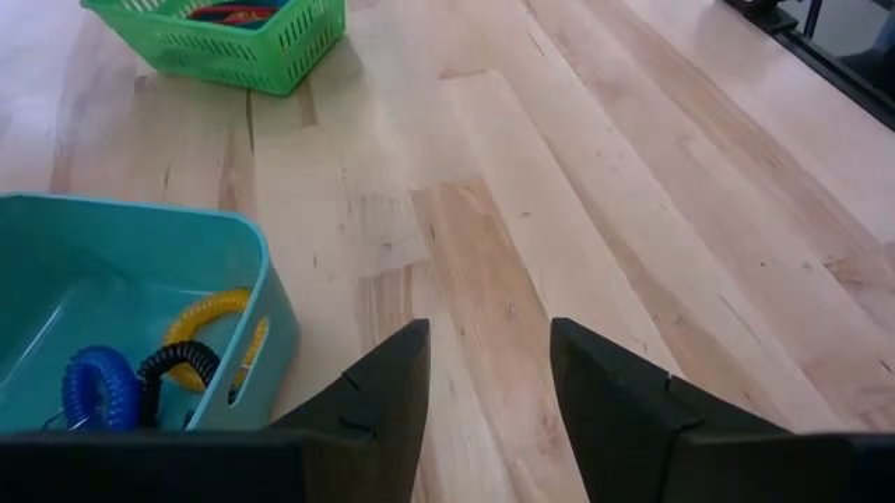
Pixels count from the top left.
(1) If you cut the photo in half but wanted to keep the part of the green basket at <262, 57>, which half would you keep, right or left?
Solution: left
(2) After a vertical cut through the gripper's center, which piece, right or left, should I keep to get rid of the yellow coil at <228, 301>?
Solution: right
